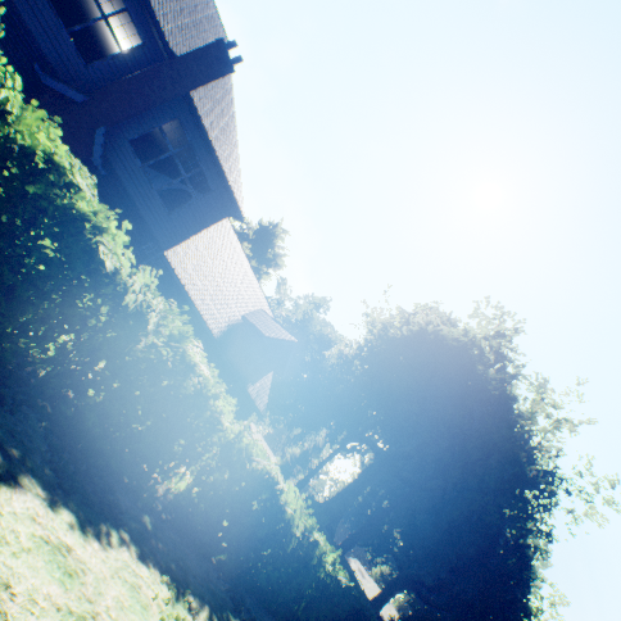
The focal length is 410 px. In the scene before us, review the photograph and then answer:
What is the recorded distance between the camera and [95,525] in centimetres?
524

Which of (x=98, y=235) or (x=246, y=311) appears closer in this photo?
(x=98, y=235)

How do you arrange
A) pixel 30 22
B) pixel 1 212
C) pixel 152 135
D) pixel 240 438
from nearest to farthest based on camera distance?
pixel 1 212 < pixel 240 438 < pixel 30 22 < pixel 152 135

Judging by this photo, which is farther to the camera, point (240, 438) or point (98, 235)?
point (240, 438)

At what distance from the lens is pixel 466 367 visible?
134ft

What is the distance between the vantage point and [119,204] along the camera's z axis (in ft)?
47.5

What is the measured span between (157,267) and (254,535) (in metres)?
10.5

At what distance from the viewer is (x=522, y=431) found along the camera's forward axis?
30860 mm

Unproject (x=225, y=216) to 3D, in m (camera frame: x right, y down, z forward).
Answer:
(-3.46, -3.81, 16.75)

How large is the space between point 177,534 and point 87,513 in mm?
3586

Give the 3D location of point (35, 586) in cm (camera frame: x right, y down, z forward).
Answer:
(-243, 245, 363)

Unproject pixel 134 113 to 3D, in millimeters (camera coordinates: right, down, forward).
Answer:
(-5587, -6231, 13136)

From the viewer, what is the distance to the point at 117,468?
6.82 m

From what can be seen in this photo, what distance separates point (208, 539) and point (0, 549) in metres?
5.87

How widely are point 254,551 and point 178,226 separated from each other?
11434 mm

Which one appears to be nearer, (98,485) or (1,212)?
(1,212)

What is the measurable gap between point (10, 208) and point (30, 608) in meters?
4.15

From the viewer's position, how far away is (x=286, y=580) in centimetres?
1145

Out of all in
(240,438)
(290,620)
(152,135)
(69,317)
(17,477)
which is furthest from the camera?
(152,135)

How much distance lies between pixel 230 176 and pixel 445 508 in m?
46.7

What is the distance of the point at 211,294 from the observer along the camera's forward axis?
18.7 metres

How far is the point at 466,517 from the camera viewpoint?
1565 inches

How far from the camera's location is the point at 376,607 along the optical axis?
166ft
